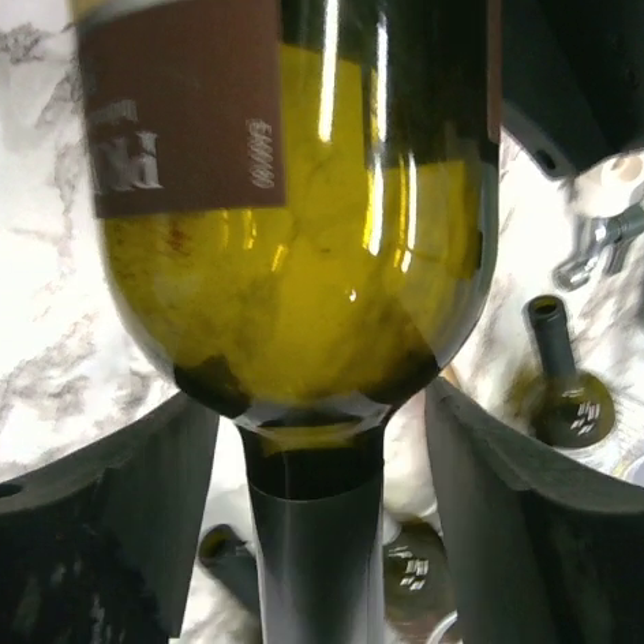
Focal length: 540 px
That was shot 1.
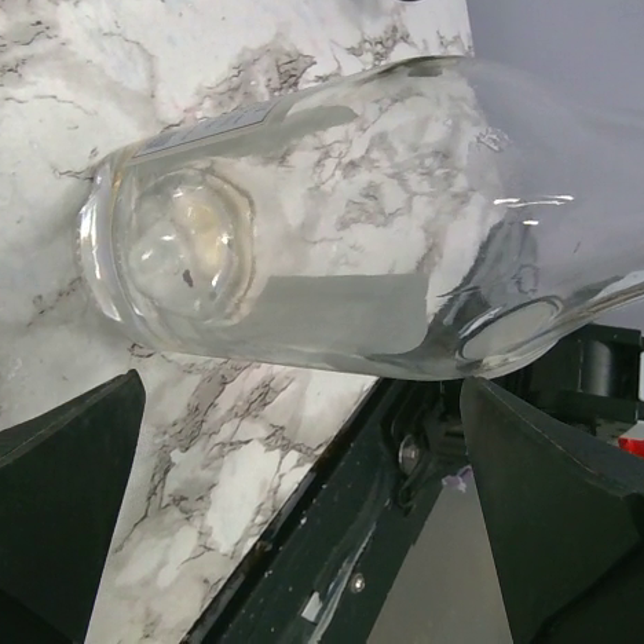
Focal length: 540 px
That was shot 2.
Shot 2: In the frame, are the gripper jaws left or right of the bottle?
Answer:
Left.
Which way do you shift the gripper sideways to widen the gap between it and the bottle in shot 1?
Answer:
Left.
